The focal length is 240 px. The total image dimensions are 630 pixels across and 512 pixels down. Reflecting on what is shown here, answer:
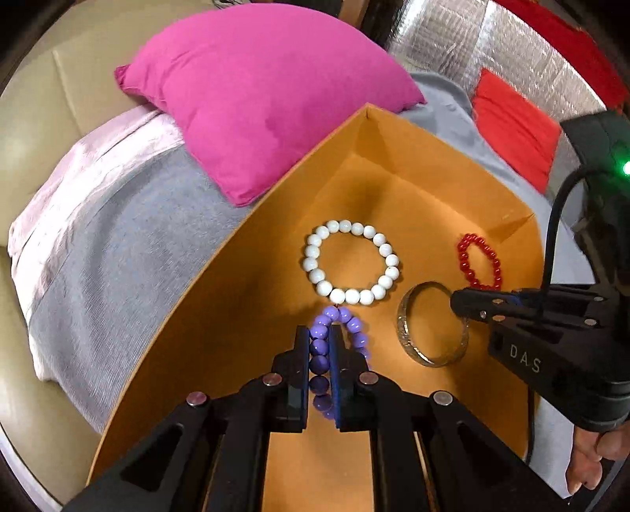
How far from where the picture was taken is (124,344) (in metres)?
0.12

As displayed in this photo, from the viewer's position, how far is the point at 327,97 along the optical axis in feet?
0.58

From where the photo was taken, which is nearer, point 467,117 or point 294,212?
point 294,212

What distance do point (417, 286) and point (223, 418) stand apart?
0.15 metres

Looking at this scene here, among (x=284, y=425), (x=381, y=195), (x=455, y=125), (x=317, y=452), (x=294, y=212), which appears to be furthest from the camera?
(x=455, y=125)

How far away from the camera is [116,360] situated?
0.12 metres

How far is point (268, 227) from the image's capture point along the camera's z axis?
13.4 cm

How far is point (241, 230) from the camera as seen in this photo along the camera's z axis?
0.350 feet

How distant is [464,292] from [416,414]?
0.382 ft

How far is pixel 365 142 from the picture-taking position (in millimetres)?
213

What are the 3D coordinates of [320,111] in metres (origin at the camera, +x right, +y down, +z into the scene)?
(0.005, -0.135, 0.174)

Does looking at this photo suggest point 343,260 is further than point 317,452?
Yes

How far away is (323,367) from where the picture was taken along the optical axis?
109 mm

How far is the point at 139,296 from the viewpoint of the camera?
0.451ft

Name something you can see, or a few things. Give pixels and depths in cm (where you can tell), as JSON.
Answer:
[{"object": "white bracelet", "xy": [351, 263]}, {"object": "purple bracelet", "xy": [321, 347]}, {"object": "orange box", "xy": [417, 189], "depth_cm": 22.6}]

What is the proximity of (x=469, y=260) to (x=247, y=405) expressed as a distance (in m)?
0.22

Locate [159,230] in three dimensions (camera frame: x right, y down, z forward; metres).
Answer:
(-0.122, -0.032, 0.160)

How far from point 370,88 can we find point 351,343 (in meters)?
0.27
